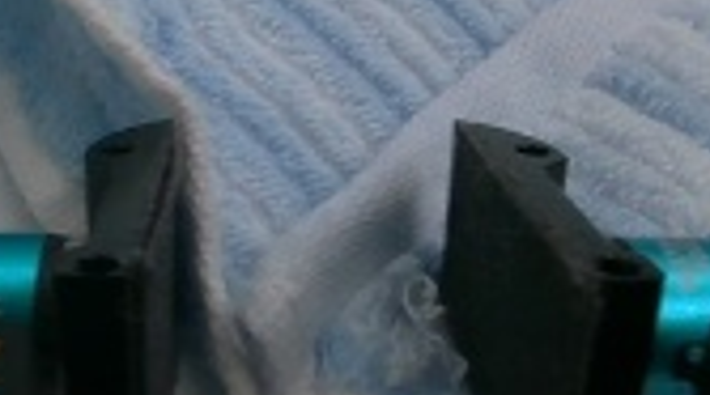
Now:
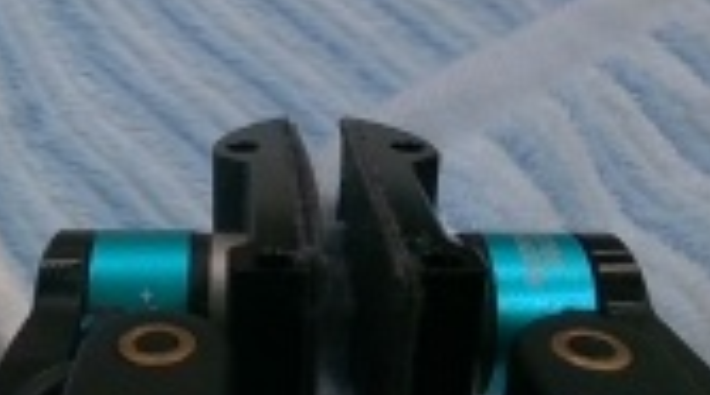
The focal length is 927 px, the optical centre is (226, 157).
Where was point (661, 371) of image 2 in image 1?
on the gripper
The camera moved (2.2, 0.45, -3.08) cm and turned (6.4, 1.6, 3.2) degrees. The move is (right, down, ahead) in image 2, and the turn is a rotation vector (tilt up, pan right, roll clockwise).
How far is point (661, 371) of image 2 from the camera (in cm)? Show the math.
In image 1: it moves with the camera, so can't triangulate
Estimated depth ≈ 6.9 cm
